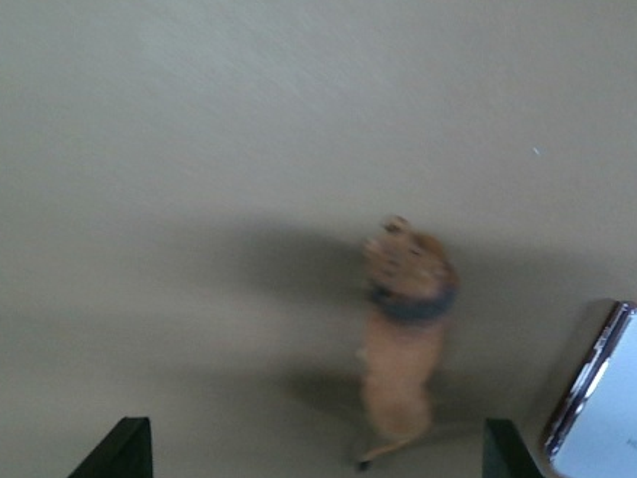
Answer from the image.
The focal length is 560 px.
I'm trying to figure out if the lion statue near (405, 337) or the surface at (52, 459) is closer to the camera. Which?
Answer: Of the two, the lion statue near (405, 337) and the surface at (52, 459), the one nearest the camera is the lion statue near (405, 337).
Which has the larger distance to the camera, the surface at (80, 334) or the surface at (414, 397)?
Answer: When the surface at (80, 334) and the surface at (414, 397) are compared by camera distance, the farther is the surface at (80, 334).
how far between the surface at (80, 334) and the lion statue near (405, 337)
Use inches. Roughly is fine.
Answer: From the surface at (80, 334) to the lion statue near (405, 337) it is 6 in.
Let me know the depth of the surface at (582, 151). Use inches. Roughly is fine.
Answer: From the lens, the surface at (582, 151) is about 10 in away.
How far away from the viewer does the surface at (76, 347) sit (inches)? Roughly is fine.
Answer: The range from the camera to the surface at (76, 347) is 11 in.
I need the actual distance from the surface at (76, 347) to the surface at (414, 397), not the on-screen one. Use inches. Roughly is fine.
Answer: As the crow flies, the surface at (76, 347) to the surface at (414, 397) is 6 in.
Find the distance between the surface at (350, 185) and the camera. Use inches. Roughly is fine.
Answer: The image puts the surface at (350, 185) at a depth of 10 in.
